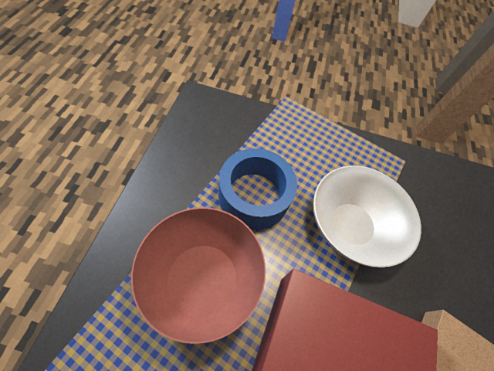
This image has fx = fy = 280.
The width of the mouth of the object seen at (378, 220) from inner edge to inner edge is 14.2 centimetres.
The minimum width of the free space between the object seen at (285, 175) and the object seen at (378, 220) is 2.5 centimetres.
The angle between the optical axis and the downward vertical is 30°.
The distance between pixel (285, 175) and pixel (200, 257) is 15.8 centimetres.
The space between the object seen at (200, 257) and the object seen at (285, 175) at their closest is 1.7 centimetres.
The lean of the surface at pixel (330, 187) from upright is 43°.
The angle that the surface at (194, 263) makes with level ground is 0°.
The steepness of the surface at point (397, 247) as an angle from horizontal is 49°.
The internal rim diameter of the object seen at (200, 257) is 13.7 centimetres.
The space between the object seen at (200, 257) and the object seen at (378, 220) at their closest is 8.7 centimetres.
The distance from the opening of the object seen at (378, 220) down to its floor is 4.4 centimetres.
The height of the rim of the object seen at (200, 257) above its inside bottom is 6.1 centimetres.
